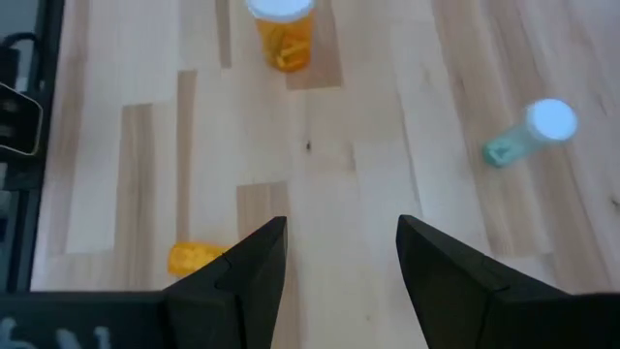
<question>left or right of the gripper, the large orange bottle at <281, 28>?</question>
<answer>Left.</answer>
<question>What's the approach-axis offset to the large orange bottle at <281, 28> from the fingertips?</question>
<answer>13.2 centimeters.</answer>
